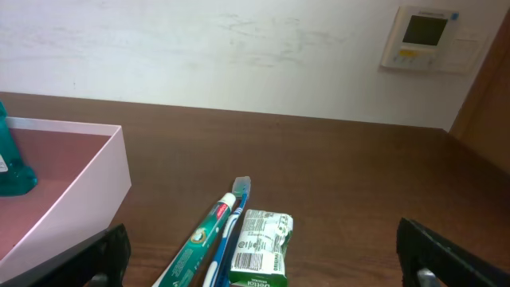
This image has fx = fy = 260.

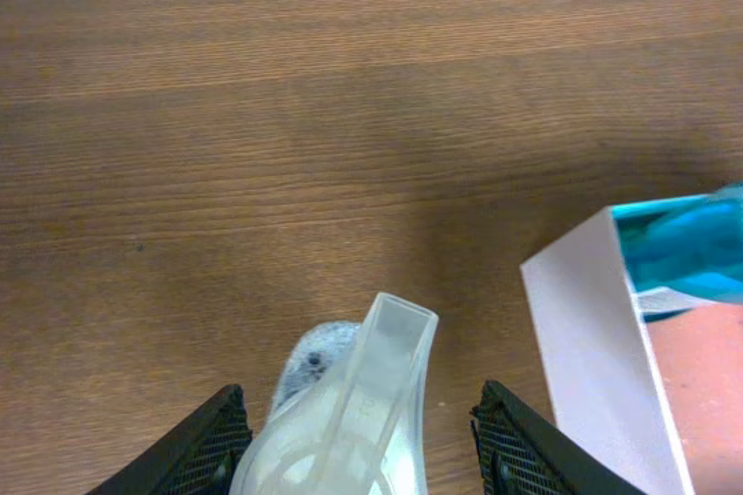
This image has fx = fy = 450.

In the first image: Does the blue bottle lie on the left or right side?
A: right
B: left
B

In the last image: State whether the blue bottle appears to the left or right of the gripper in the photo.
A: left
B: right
B

